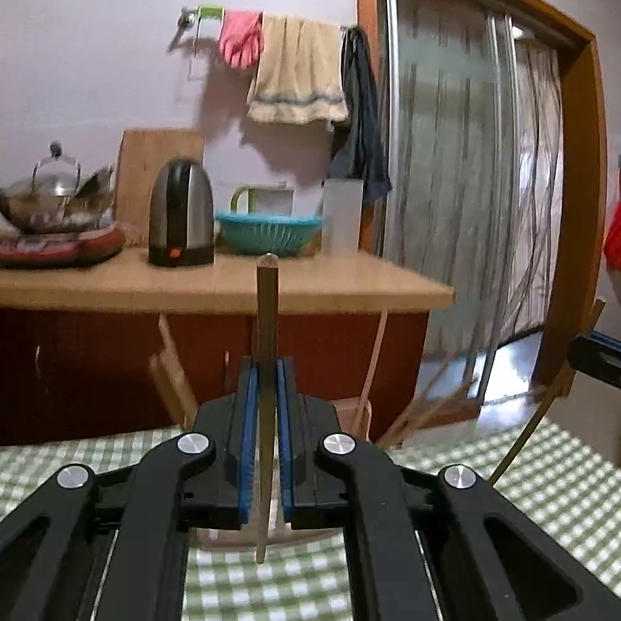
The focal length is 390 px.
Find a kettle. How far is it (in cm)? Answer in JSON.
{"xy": [182, 190], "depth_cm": 74.6}
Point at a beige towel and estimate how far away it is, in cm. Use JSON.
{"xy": [297, 80], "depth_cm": 104.5}
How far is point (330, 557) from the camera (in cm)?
31.6
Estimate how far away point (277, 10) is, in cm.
106.9
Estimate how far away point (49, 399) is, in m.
0.64
